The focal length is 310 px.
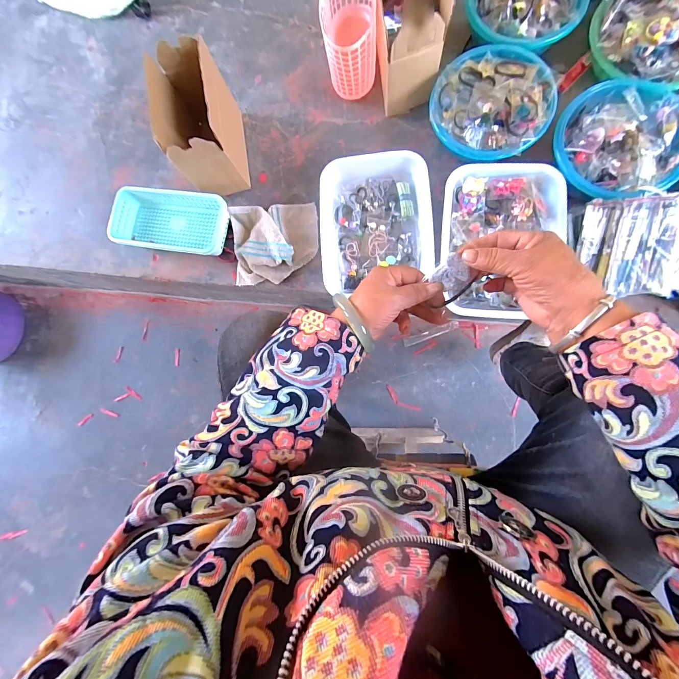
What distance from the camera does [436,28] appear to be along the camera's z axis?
0.547 metres

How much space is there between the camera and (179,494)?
0.259 meters

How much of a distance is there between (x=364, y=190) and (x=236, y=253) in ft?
1.010

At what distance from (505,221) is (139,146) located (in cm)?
86.7

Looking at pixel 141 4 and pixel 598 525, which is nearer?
pixel 598 525

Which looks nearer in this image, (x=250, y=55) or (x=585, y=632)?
(x=585, y=632)

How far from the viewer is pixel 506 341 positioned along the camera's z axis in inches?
27.75

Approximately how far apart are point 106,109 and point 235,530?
104.1 centimetres

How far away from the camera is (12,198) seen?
31.85 inches

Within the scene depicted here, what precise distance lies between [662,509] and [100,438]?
1163mm

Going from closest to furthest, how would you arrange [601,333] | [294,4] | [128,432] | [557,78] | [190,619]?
[190,619]
[601,333]
[557,78]
[294,4]
[128,432]

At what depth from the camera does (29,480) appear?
92.9 cm

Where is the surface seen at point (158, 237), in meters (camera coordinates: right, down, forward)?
(-0.423, -0.237, 0.734)

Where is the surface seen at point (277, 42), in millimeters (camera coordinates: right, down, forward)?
(-149, -714, 756)

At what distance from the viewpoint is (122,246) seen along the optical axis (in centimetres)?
74.7

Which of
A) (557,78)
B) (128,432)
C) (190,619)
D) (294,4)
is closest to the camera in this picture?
(190,619)

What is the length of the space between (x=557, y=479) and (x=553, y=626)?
0.249 meters

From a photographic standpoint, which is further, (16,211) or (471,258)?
(16,211)

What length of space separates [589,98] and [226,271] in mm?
781

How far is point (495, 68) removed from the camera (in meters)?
0.610

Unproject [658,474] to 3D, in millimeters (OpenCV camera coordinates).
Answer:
(235, 99, 232)

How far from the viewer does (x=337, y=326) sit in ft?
1.078

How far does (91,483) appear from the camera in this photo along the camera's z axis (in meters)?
0.920
